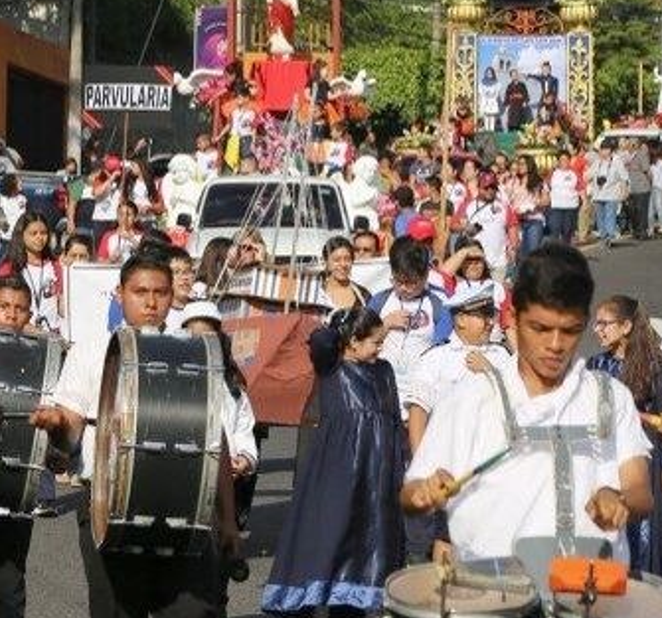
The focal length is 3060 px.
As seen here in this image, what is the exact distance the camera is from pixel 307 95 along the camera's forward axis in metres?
34.6

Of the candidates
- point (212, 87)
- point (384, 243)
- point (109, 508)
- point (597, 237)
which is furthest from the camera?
point (597, 237)

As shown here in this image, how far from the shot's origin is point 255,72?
1443 inches

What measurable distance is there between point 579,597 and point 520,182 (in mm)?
32260

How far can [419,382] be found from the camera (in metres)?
13.1

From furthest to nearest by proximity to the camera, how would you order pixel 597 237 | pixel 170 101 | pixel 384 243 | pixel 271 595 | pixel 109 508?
pixel 170 101 > pixel 597 237 > pixel 384 243 > pixel 271 595 > pixel 109 508

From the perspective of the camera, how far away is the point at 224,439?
9.03 m

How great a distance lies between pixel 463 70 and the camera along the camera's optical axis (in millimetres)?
54583

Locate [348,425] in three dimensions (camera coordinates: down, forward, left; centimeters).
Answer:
(51, 1340, -8)

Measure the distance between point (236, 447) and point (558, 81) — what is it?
142ft

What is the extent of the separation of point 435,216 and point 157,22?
145 ft

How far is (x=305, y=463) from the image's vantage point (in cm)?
1353

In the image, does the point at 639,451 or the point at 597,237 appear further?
the point at 597,237

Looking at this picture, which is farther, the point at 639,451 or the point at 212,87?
the point at 212,87

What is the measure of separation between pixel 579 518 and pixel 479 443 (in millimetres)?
291

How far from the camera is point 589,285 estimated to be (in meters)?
7.08

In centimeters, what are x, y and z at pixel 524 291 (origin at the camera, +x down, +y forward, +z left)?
(-4, 714, -45)

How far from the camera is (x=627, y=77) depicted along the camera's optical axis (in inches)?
3088

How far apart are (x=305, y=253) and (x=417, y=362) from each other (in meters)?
11.4

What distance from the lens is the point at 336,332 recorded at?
44.0ft

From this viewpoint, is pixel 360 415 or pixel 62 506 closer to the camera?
pixel 360 415

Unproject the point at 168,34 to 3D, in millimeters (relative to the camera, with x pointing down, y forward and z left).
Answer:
(-6723, 74681, 3968)

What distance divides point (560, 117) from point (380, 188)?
57.2ft
